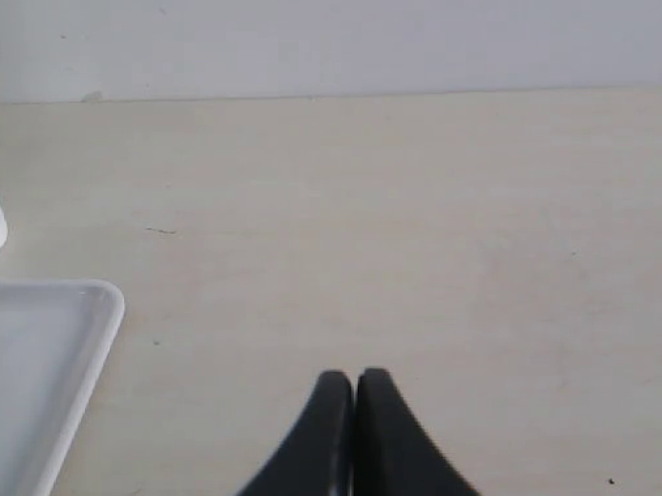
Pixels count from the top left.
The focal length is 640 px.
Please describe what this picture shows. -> The picture shows a mostly bare, light-coloured surface with a few small dark marks, part of a shallow object with a raised rim at the left, and two dark gripper fingers at the bottom.
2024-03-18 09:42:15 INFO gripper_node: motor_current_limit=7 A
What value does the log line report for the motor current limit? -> 7 A.
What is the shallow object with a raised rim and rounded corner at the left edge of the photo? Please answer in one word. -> Tray.
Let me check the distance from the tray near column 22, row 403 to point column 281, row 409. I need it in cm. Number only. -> 13.1
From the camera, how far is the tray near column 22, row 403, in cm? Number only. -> 33.4
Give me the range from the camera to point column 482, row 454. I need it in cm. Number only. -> 29.5
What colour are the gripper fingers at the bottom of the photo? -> The gripper fingers are black.
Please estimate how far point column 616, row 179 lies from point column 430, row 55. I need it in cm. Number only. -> 21.8
